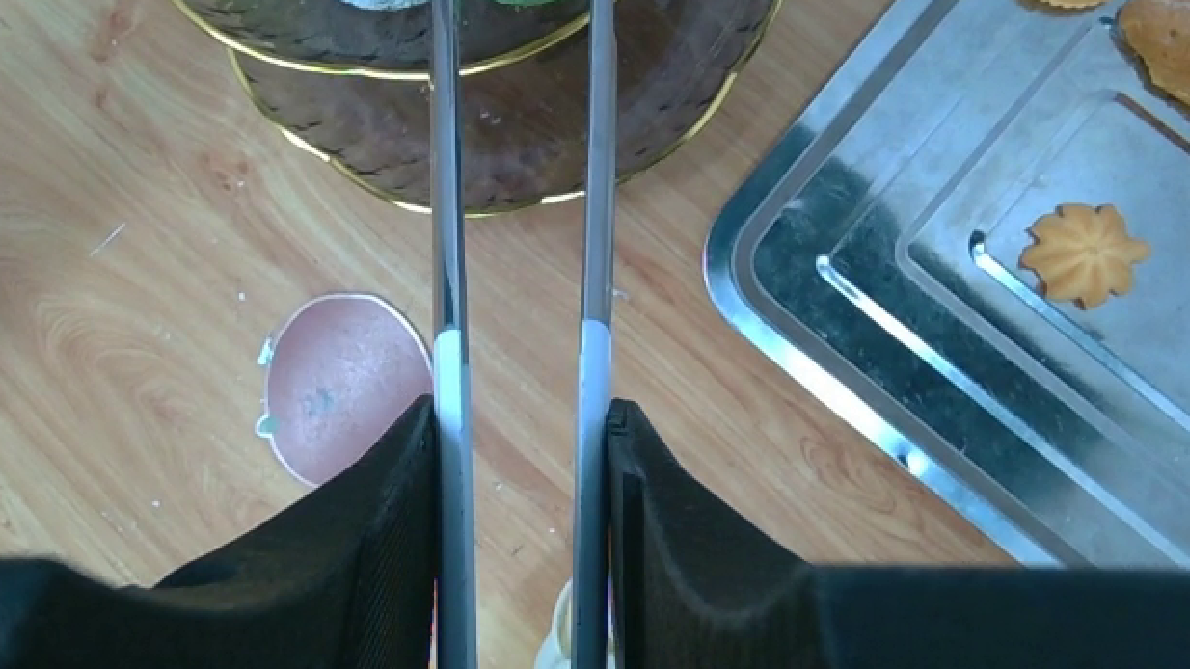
### In the camera's frame, with x right, y down, z forward, what is the (x, y, z) position of the orange star-shaped biscuit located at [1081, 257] in centimetres?
(20.7, -2.1, 33.0)

